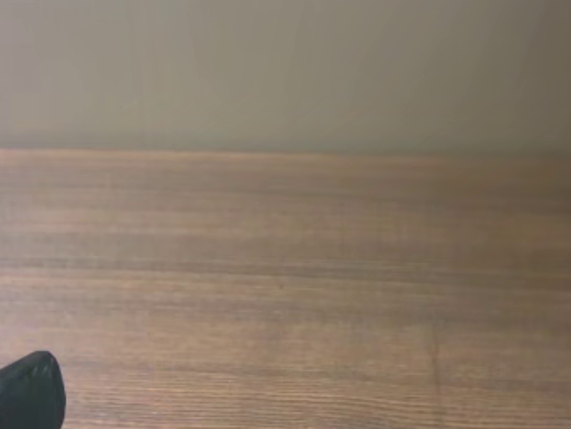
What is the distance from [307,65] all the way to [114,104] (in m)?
0.228

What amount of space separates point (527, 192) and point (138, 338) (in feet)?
1.282

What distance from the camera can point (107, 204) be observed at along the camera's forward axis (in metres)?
0.539

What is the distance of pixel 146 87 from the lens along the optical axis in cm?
62.8

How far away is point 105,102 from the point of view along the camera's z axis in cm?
64.2

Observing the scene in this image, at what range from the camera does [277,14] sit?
57.5 centimetres

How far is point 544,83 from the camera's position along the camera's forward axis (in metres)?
0.583

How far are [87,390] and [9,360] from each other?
0.205 feet

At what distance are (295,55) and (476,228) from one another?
271 mm

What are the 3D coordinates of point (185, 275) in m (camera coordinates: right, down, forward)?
(-0.076, 0.046, 0.437)

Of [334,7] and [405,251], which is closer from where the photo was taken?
[405,251]

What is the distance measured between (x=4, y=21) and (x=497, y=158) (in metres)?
0.566

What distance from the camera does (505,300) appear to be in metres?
0.395

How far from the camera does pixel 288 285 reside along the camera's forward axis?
42.1 cm

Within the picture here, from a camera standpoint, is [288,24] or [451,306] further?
[288,24]

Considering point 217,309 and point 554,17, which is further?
point 554,17

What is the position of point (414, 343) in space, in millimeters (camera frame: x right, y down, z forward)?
(86, 85, 363)

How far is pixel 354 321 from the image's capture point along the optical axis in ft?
1.260

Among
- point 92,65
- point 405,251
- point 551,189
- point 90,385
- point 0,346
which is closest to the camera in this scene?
point 90,385

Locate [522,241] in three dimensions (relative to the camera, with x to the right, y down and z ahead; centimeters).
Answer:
(20.5, 2.3, 46.1)

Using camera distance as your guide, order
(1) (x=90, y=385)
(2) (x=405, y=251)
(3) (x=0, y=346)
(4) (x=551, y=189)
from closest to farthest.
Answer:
(1) (x=90, y=385), (3) (x=0, y=346), (2) (x=405, y=251), (4) (x=551, y=189)

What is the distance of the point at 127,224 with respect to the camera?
507 mm

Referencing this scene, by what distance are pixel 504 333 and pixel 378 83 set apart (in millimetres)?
328
